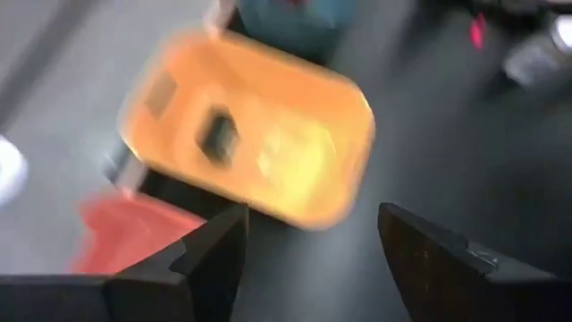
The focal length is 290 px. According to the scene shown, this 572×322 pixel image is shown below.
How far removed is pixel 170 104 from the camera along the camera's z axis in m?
0.399

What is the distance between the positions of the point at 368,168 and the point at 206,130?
10.25 inches

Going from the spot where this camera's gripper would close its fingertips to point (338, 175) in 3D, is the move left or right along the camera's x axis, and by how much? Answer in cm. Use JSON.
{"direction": "right", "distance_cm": 6.1}

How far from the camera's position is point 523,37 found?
22.02 inches

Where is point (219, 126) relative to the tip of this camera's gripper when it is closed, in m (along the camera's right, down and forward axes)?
(-0.101, -0.068, 0.272)

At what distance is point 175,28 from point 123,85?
141 mm

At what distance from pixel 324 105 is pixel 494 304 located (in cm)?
38.0

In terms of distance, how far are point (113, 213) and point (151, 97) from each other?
0.148 metres

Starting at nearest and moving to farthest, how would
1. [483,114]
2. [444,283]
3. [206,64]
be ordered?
[444,283] → [206,64] → [483,114]

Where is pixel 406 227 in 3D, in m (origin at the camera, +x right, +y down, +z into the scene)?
(0.034, 0.019, 0.085)

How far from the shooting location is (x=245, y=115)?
473 mm

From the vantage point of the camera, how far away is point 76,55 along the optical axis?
504 millimetres

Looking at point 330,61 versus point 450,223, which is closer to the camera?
point 450,223

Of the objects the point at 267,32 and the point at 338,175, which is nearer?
the point at 338,175

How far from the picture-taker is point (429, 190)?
18.49 inches

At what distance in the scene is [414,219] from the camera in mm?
88

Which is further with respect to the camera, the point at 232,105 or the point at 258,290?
the point at 232,105

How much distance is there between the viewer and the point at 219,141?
0.377 metres

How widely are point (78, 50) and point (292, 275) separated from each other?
1.740ft

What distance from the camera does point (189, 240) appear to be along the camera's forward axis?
0.074 meters

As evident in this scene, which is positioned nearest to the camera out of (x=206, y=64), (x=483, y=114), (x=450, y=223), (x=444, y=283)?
(x=444, y=283)

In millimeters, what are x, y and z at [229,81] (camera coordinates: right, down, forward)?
(-92, -127, 449)

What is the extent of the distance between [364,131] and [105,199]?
31.4 cm

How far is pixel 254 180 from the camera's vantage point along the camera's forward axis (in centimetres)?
44.8

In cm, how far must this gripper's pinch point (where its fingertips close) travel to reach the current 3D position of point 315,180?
34.7

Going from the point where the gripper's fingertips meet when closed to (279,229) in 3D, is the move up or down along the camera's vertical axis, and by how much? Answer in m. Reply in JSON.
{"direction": "down", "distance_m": 0.080}

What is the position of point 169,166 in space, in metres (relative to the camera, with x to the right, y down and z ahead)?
(-0.157, 0.004, 0.382)
